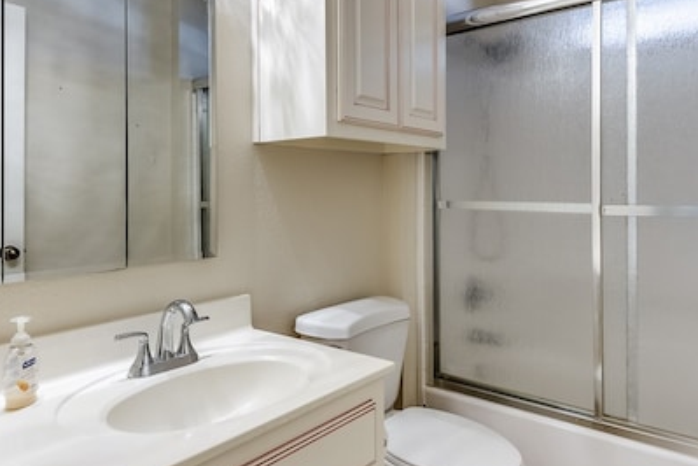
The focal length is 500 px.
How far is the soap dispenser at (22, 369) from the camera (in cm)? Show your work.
Opposite edges: (20, 315), (19, 409)
Physical span: about 17.5 cm
Span in pixels = sqrt((20 - 19)^2 + (409 - 315)^2) = 94 px
Depth = focal length * physical span / span in pixels = 500 * 17.5 / 94 = 93.1 cm
